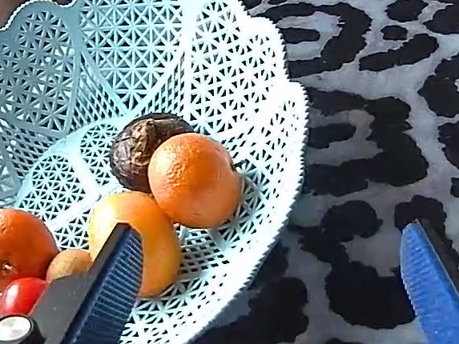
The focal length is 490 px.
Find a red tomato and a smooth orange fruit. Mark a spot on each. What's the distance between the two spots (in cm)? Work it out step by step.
Red tomato: pixel (20, 294), depth ≈ 15.9 cm
Smooth orange fruit: pixel (194, 182), depth ≈ 18.4 cm
Difference in the image plane ≈ 7.8 cm
Depth difference = 18.4 − 15.9 = 2.5 cm
Distance = √(difference in the image plane² + depth difference²) = √(7.8² + 2.5²) = 8.2 cm
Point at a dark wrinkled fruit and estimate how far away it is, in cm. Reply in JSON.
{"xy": [140, 139], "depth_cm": 21.9}
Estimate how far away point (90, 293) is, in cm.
8.4
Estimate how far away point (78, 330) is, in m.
0.075
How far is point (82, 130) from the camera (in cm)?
26.5
